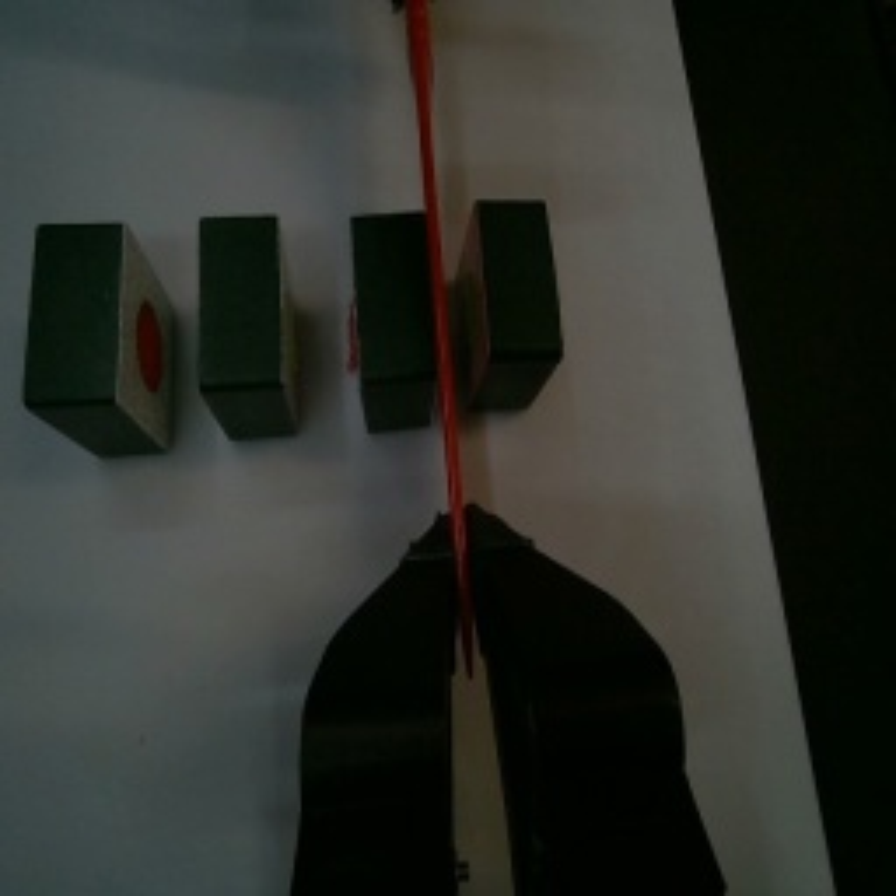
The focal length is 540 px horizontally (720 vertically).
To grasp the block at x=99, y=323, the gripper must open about 3.5 cm.
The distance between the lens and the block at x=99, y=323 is 11.5 cm.
